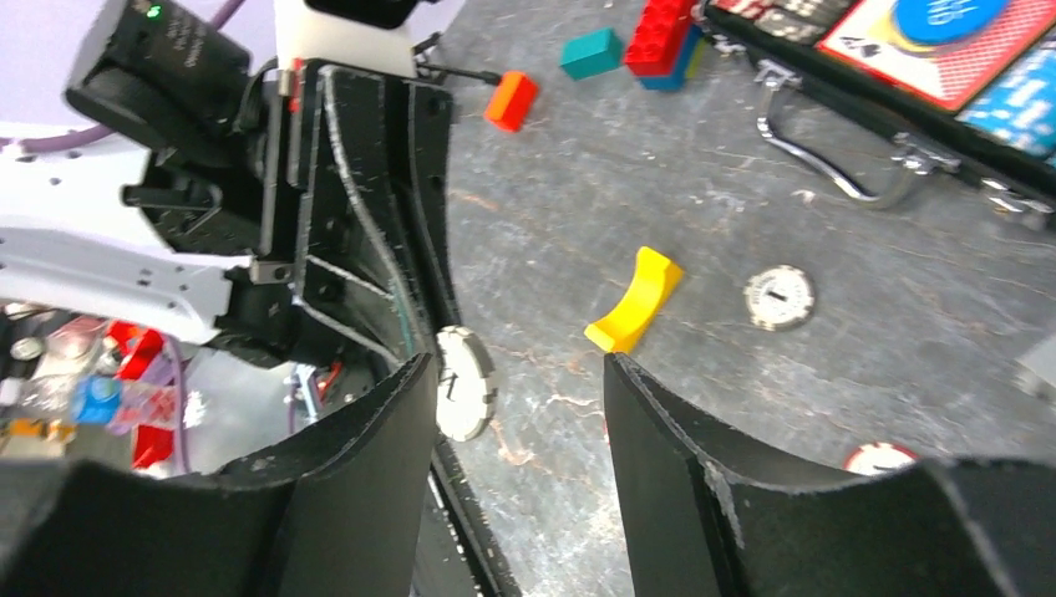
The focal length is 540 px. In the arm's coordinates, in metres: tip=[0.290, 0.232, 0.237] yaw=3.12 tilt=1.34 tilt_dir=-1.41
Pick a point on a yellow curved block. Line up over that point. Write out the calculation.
Yellow curved block: pixel (614, 332)
Going straight down, the gripper lands at: (754, 445)
Error right in the image: about -0.077 m
Error up in the image: about 0.082 m
Image right, in the arm's axes = (cos(yaw), sin(yaw)) = (cos(3.12), sin(3.12)) = (-1.000, 0.022)
Image up, in the arm's axes = (-sin(yaw), cos(yaw)) = (-0.022, -1.000)
Move = error right * image right + error up * image up = -0.077 * (-1.000, 0.022) + 0.082 * (-0.022, -1.000) = (0.075, -0.084) m
Goal = tip + move = (0.290, 0.232) + (0.075, -0.084) = (0.365, 0.148) m
Distance to move = sqrt(0.075^2 + (-0.084)^2) = 0.113 m
Lined up already (within 0.02 m)? 0.113 >= 0.02, so no
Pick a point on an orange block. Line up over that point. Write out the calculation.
Orange block: pixel (518, 90)
Going straight down, the gripper lands at: (754, 445)
Error right in the image: about -0.158 m
Error up in the image: about 0.345 m
Image right, in the arm's axes = (cos(yaw), sin(yaw)) = (cos(3.12), sin(3.12)) = (-1.000, 0.022)
Image up, in the arm's axes = (-sin(yaw), cos(yaw)) = (-0.022, -1.000)
Move = error right * image right + error up * image up = -0.158 * (-1.000, 0.022) + 0.345 * (-0.022, -1.000) = (0.150, -0.348) m
Goal = tip + move = (0.290, 0.232) + (0.150, -0.348) = (0.440, -0.116) m
Distance to move = sqrt(0.150^2 + (-0.348)^2) = 0.379 m
Lined up already (within 0.02 m)? 0.379 >= 0.02, so no
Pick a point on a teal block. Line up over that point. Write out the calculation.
Teal block: pixel (592, 56)
Going straight down, the gripper lands at: (754, 445)
Error right in the image: about -0.075 m
Error up in the image: about 0.332 m
Image right, in the arm's axes = (cos(yaw), sin(yaw)) = (cos(3.12), sin(3.12)) = (-1.000, 0.022)
Image up, in the arm's axes = (-sin(yaw), cos(yaw)) = (-0.022, -1.000)
Move = error right * image right + error up * image up = -0.075 * (-1.000, 0.022) + 0.332 * (-0.022, -1.000) = (0.068, -0.334) m
Goal = tip + move = (0.290, 0.232) + (0.068, -0.334) = (0.358, -0.102) m
Distance to move = sqrt(0.068^2 + (-0.334)^2) = 0.341 m
Lined up already (within 0.02 m)? 0.341 >= 0.02, so no
